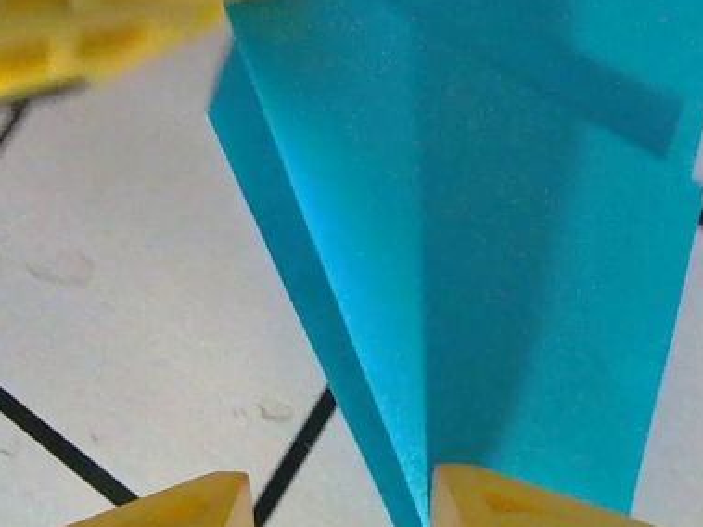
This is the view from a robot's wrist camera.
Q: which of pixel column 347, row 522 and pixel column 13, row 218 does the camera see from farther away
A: Farther: pixel column 13, row 218
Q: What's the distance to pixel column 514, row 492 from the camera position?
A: That's 8.3 cm.
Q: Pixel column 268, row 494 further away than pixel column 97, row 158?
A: Nope
